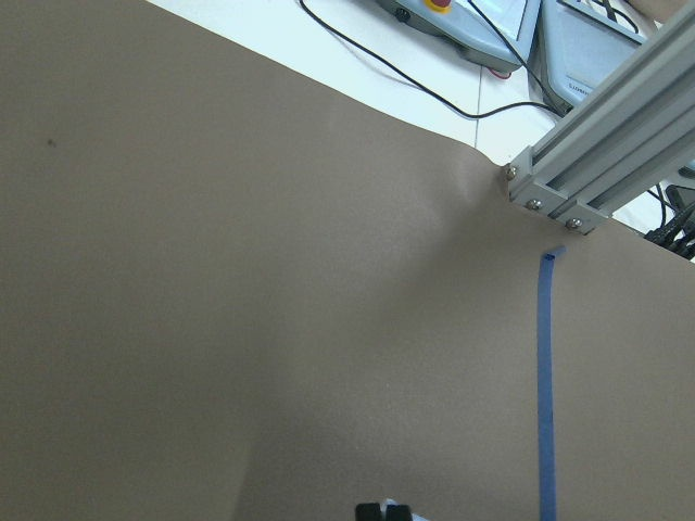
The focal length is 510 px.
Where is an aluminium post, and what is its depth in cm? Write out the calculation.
Position in the image: (608, 141)
Endpoints: (594, 91), (670, 175)
Size in the image = √((670 − 594)² + (175 − 91)²) = 113 px
True size ≈ 6.6 cm
Distance from the camera = focal length × true size ÷ size in the image = 510 × 6.6 ÷ 113 = 29.8 cm
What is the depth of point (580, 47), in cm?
64.7
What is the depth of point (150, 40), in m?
0.28
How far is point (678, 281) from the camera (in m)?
0.37
